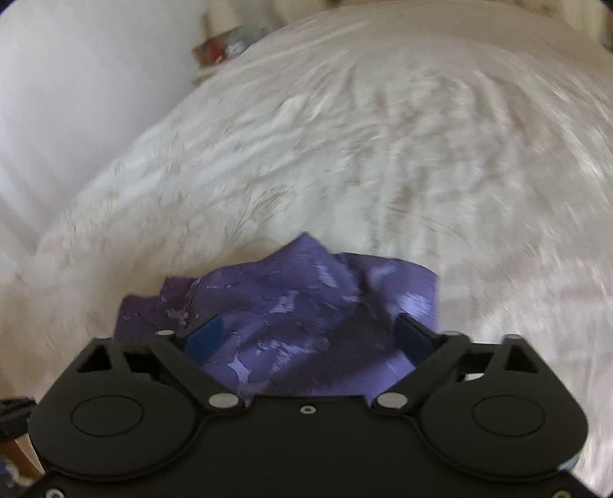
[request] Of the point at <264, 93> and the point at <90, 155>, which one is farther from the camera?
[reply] the point at <90, 155>
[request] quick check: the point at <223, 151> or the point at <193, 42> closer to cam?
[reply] the point at <223, 151>
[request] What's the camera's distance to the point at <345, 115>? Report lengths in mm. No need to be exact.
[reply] 420 millimeters
